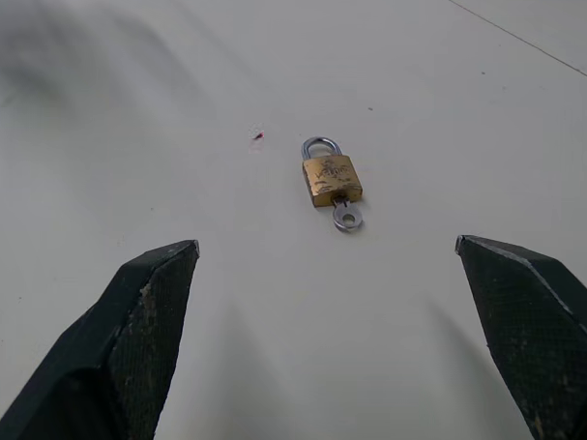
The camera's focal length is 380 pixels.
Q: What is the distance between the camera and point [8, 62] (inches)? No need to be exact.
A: 10
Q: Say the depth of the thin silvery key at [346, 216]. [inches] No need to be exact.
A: 7
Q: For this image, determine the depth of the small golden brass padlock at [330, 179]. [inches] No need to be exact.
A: 7
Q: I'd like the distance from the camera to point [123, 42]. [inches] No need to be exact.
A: 10
